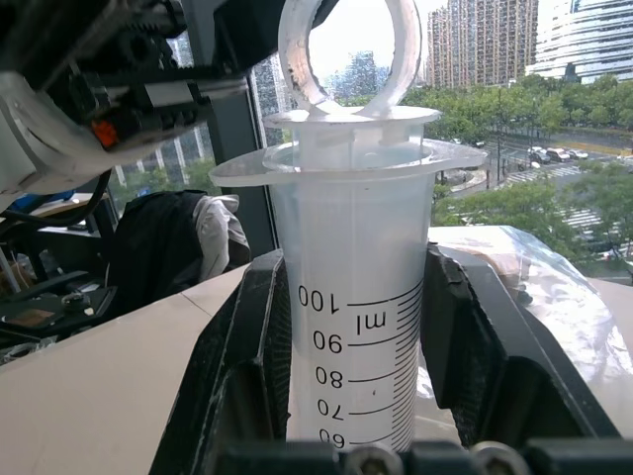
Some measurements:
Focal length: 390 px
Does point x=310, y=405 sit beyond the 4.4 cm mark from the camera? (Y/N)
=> Y
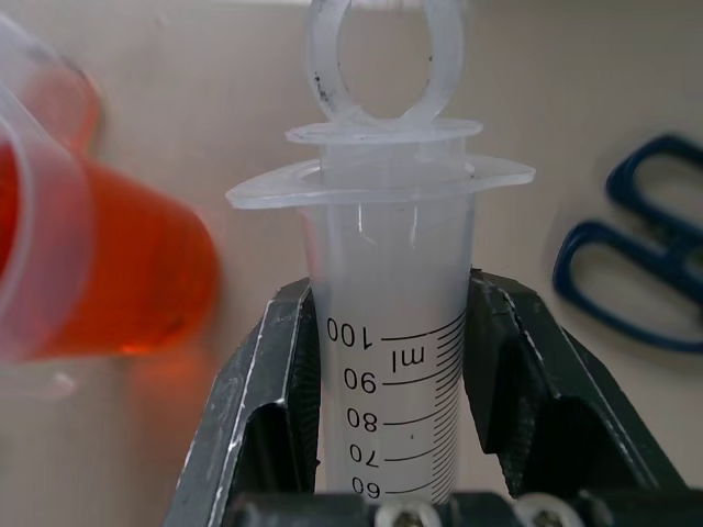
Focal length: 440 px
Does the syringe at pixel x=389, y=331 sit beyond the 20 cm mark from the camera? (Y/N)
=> N
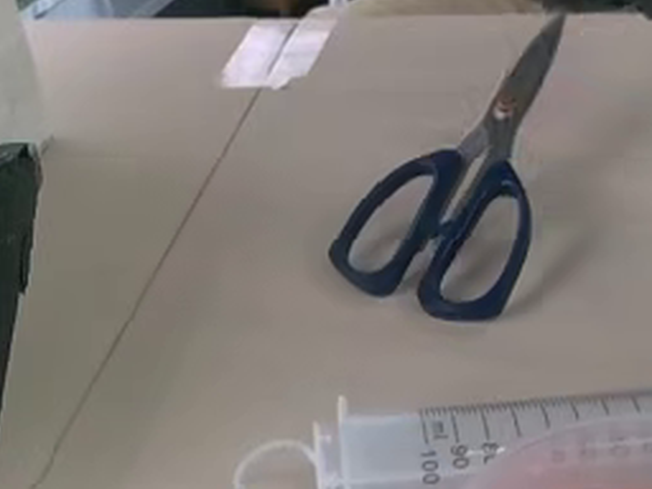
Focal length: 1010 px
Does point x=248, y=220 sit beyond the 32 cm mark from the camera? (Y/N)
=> Y
